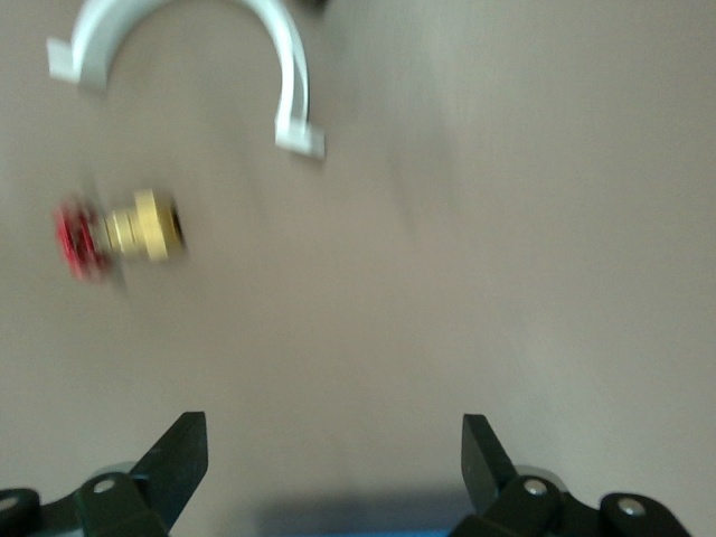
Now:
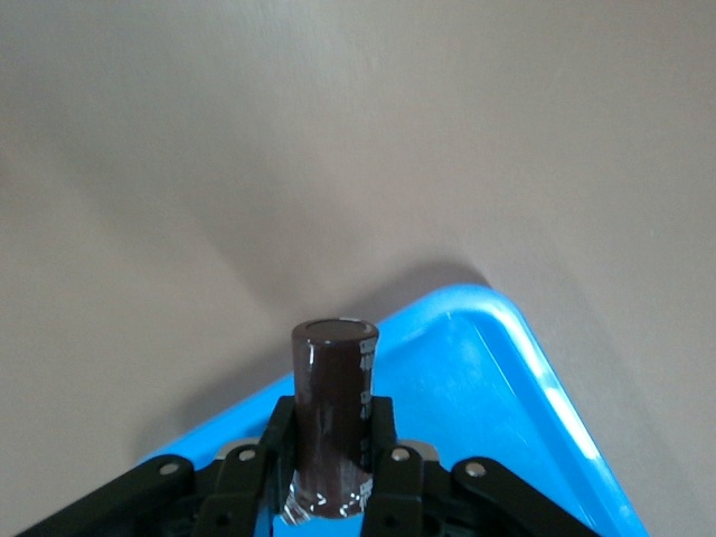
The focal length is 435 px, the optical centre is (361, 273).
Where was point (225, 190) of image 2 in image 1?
[369, 377]
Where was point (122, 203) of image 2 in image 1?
[284, 353]
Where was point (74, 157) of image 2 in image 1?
[261, 306]
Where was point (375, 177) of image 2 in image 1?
[494, 416]
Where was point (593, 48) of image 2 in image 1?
out of view
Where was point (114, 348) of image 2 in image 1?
[236, 450]
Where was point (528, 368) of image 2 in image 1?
out of view
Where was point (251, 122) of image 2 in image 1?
[410, 337]
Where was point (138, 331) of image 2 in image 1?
[259, 446]
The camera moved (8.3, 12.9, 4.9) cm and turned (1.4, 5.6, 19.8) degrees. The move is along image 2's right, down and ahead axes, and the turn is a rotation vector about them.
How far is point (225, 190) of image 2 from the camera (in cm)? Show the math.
Match in image 1: (369, 377)
Lens distortion: small
Corrected for the turn = (369, 377) rotated by (-1.4, -5.6, -19.8) degrees = (364, 386)
Shift in y = 386 - 190 = 196 px
Pixels from centre = 386 - 273 = 113 px
Depth = (focal length * move down - pixels from centre * move ahead) / shift = (435 * 12.9 - 113 * 4.9) / 196 = (5611.5 - 553.7) / 196 = 5057.8 / 196 = 25.8 cm
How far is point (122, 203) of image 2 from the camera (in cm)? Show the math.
Match in image 1: (284, 353)
Lens distortion: small
Corrected for the turn = (284, 353) rotated by (-1.4, -5.6, -19.8) degrees = (274, 395)
Shift in y = 395 - 203 = 192 px
Pixels from centre = 395 - 273 = 122 px
Depth = (focal length * move down - pixels from centre * move ahead) / shift = (435 * 12.9 - 122 * 4.9) / 192 = (5611.5 - 597.8) / 192 = 5013.7 / 192 = 26.1 cm
